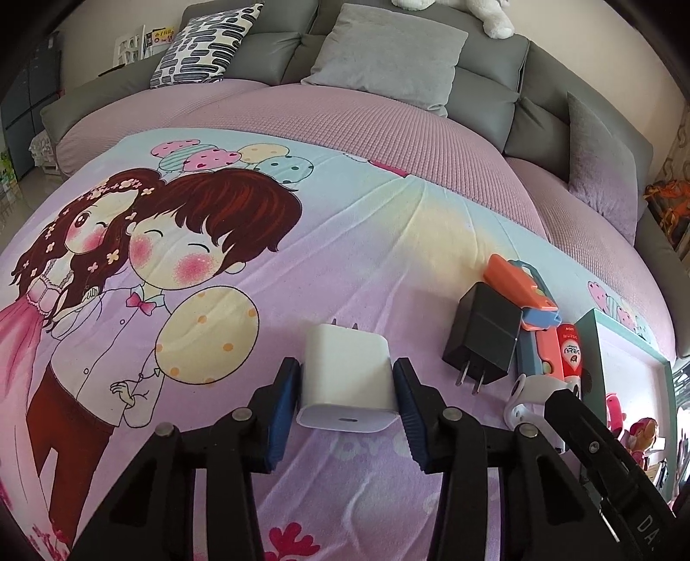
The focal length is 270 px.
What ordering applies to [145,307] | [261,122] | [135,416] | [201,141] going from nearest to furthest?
[135,416], [145,307], [201,141], [261,122]

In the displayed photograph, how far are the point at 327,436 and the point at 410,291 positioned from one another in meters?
0.11

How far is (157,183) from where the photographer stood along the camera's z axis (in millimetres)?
195

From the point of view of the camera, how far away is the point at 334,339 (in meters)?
0.12

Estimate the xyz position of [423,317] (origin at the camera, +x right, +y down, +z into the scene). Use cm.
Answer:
(5.1, 1.3, 16.6)

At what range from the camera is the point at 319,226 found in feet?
0.64

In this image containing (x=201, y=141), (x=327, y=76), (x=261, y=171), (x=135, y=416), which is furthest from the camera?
(x=327, y=76)

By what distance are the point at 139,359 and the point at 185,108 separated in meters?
0.61

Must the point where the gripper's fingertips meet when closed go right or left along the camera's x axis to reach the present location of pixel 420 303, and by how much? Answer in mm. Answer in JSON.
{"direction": "right", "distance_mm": 51}

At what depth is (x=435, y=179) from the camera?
0.33 meters

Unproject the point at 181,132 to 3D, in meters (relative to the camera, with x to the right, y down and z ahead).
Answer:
(-0.241, -0.244, 0.281)

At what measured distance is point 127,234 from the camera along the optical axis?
158 millimetres

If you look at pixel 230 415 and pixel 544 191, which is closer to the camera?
pixel 230 415

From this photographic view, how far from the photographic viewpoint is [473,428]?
2.64 inches

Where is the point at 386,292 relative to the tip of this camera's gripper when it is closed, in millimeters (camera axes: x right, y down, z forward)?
(28, -38, 41)

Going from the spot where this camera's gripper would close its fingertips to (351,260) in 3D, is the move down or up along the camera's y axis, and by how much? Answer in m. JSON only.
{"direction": "up", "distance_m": 0.060}

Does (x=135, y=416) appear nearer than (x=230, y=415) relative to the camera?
No

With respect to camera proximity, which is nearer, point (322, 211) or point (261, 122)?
point (322, 211)

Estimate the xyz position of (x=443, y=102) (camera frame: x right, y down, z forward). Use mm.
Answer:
(271, -532, 542)

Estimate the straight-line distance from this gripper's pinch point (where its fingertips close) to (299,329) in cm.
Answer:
3.4

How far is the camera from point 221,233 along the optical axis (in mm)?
174

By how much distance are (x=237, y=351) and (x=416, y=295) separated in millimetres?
119

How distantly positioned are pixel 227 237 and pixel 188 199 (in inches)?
2.66

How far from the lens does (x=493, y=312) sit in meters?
0.15

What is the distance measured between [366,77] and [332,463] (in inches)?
30.26

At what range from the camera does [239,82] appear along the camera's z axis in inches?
23.94

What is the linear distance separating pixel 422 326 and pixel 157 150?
357 millimetres
